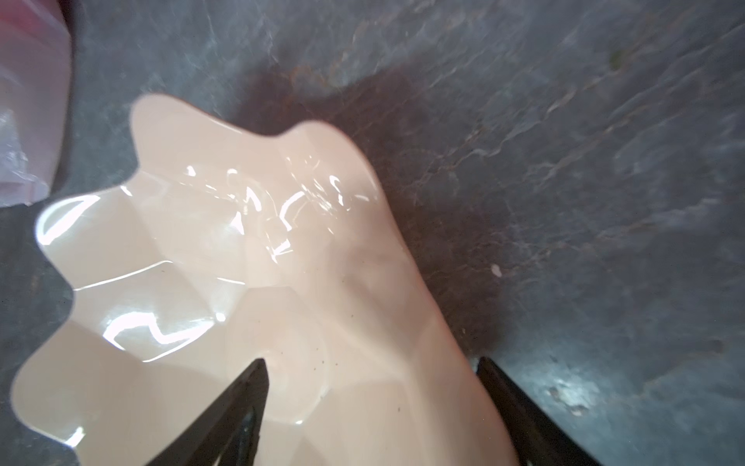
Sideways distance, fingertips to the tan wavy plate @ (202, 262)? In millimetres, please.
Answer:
Left by 104 mm
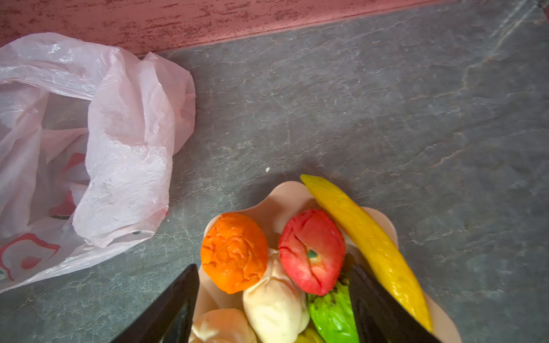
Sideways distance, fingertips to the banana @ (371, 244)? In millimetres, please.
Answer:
Right by 90 mm
